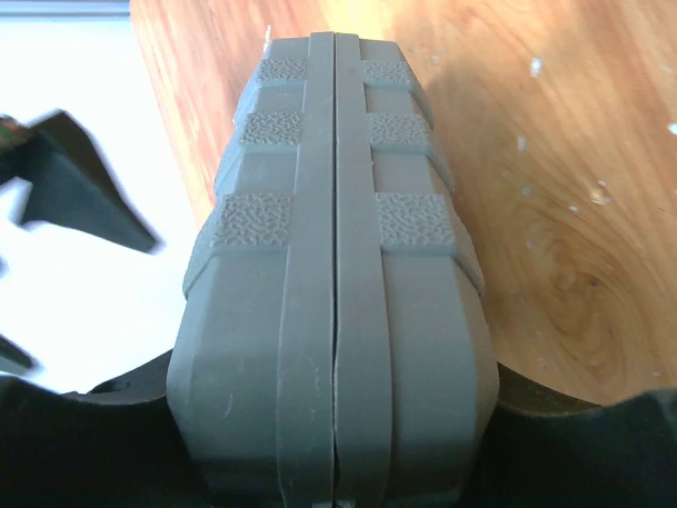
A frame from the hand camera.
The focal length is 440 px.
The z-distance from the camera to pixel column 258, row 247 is 7.2 cm.
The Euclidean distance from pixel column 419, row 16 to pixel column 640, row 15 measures 7.5 cm.
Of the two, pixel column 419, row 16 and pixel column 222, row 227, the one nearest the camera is pixel column 222, row 227.
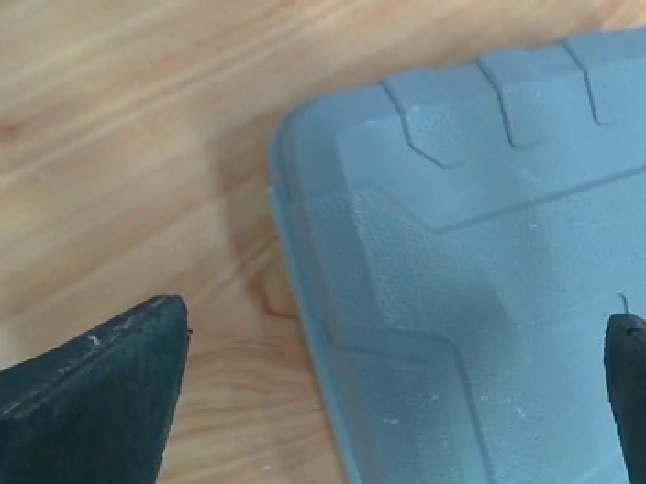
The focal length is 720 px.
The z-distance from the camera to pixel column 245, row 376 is 20.6 cm.
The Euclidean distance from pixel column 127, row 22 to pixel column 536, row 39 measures 12.6 cm.
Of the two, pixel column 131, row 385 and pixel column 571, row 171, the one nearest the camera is pixel column 131, row 385.
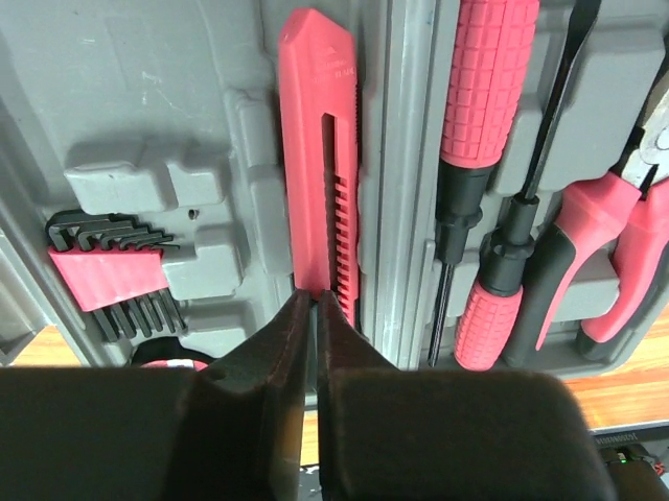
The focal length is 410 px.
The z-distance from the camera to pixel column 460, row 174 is 13.0 cm.
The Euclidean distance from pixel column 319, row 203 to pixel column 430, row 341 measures 9.9 cm.
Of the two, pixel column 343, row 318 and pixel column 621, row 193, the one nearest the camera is pixel column 343, row 318.
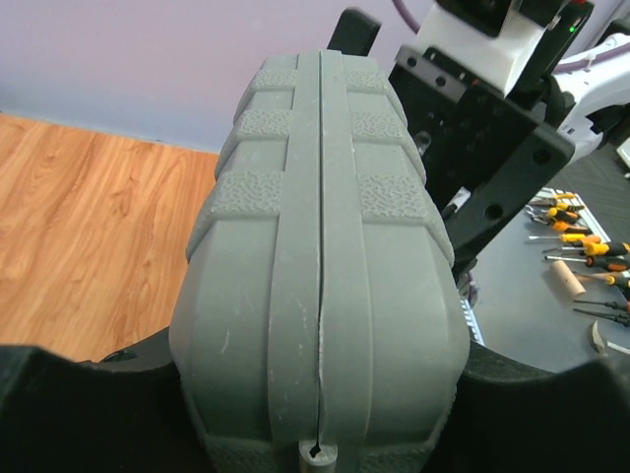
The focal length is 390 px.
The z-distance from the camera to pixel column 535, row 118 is 18.9 cm.
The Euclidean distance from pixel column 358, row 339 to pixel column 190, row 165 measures 67.0 cm.
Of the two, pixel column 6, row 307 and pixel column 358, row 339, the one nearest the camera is pixel column 358, row 339.
